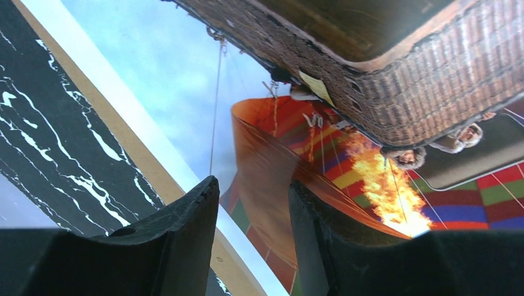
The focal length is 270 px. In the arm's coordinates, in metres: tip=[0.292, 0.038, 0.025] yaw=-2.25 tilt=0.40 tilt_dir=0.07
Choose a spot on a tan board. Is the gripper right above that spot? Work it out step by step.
Tan board: at (151, 168)
Spot straight below the gripper: (255, 176)
Offset right in the image ~ -0.074 m
Offset up in the image ~ -0.011 m (as if seen from straight overhead; perspective puts the point's pixel above the landing spot)
Image right, in the arm's axes = (cos(yaw), sin(yaw)) = (cos(-2.25), sin(-2.25)) = (-0.628, -0.778)
Image up, in the arm's axes = (-sin(yaw), cos(yaw)) = (0.778, -0.628)
Move = offset right * image right + offset up * image up = -0.074 * (-0.628, -0.778) + (-0.011) * (0.778, -0.628) = (0.038, 0.064) m
Goal = tip + move = (0.292, 0.038) + (0.038, 0.064) = (0.330, 0.102) m
Length of the move = sqrt(0.038**2 + 0.064**2) = 0.074 m
Lined up (within 0.02 m)? 0.074 >= 0.02, so no
